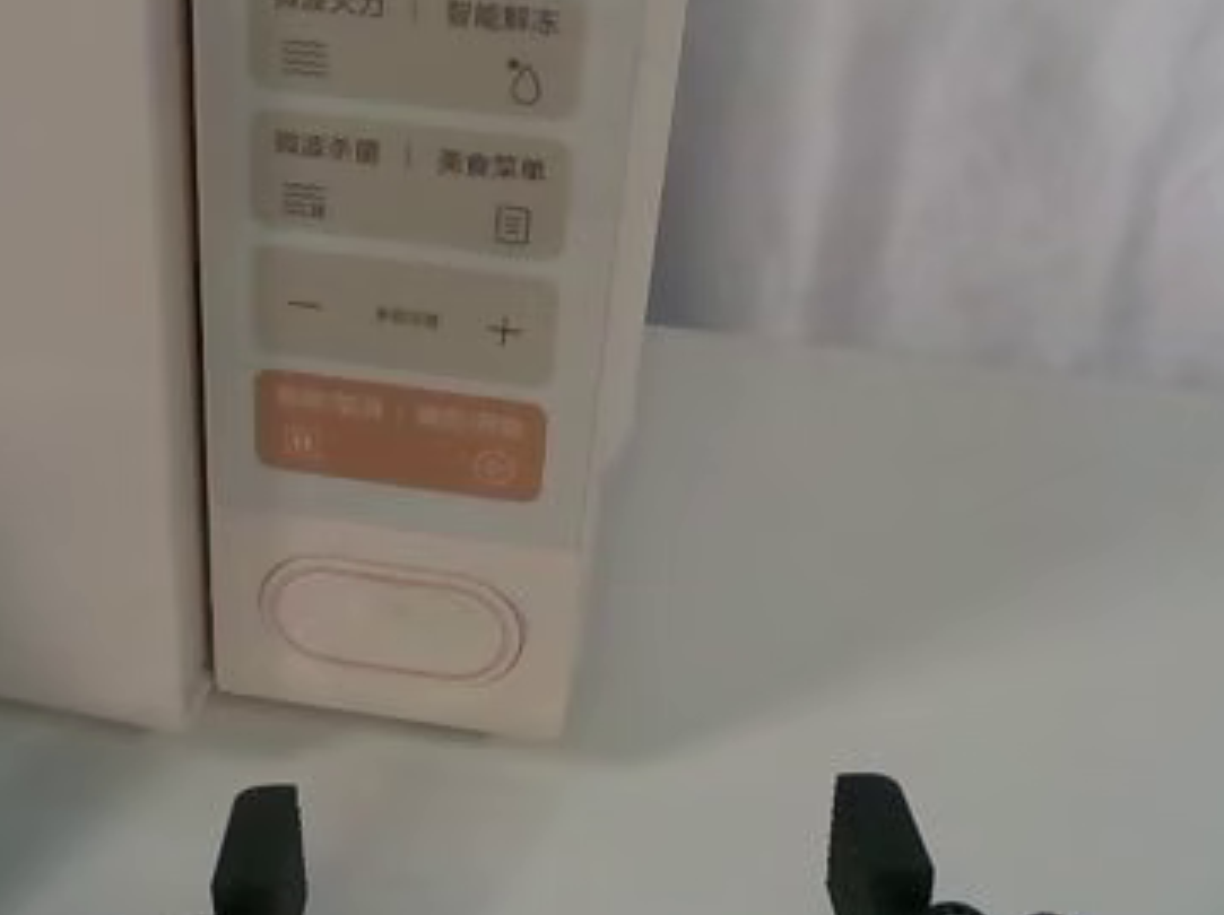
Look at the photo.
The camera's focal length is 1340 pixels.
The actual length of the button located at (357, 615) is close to 5.6 centimeters.
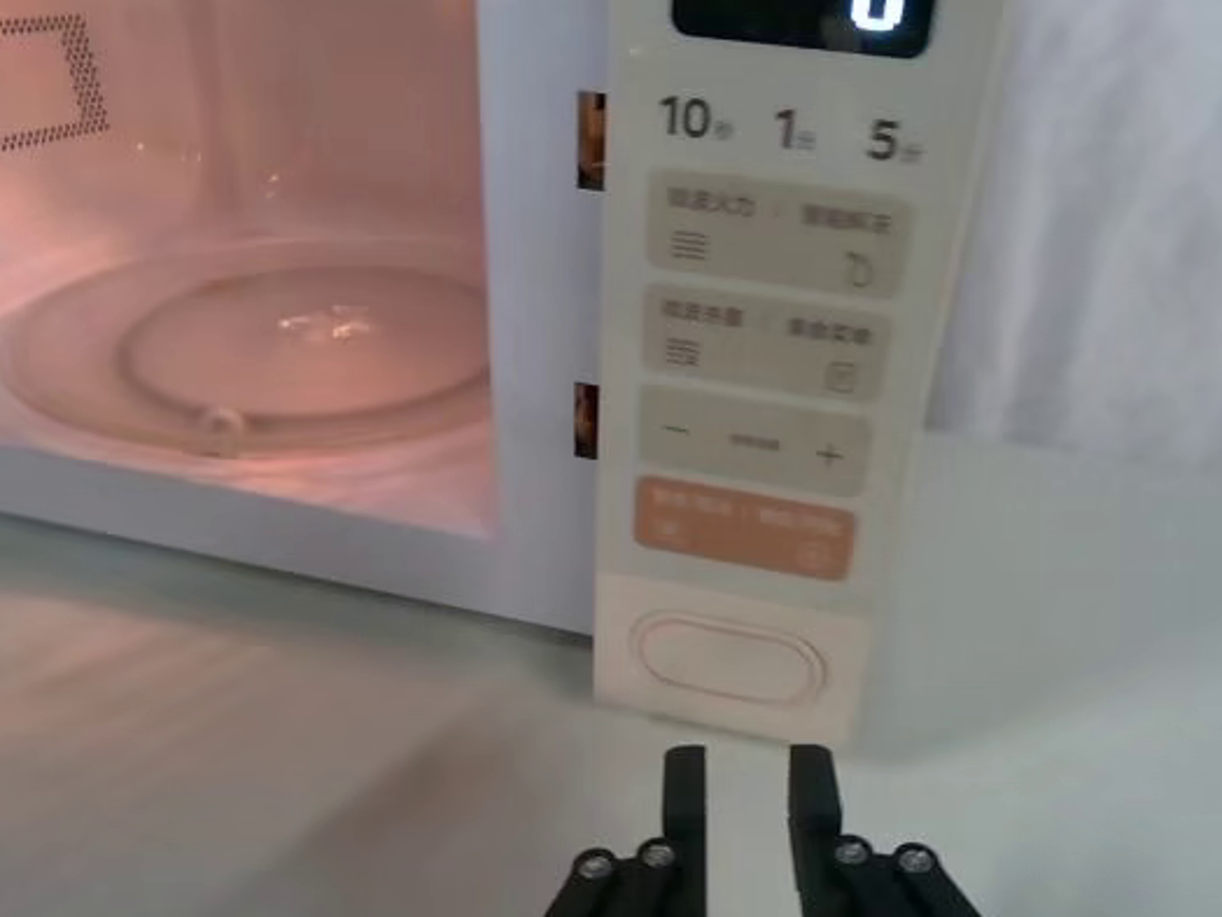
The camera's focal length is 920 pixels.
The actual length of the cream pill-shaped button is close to 5.6 centimeters.
